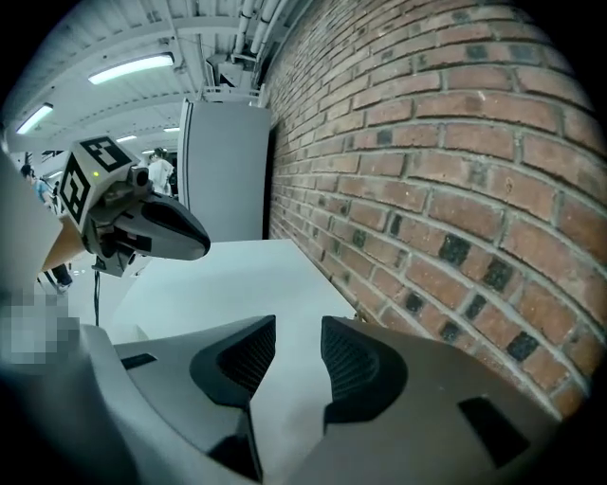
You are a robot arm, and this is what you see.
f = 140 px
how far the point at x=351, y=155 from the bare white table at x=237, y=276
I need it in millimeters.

approx. 470 mm

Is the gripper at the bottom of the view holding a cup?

No, it's empty.

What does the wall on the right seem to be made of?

Reddish bricks with mortar.

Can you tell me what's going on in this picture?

A gripper with dark ridged fingertips hovers over an empty white surface beside a brick wall, with another gripper bearing black-and-white markers on the left and people in the background.

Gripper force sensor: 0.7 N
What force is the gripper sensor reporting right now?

0.7 N

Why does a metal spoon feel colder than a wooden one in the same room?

Metal conducts heat away from your hand faster than wood does.

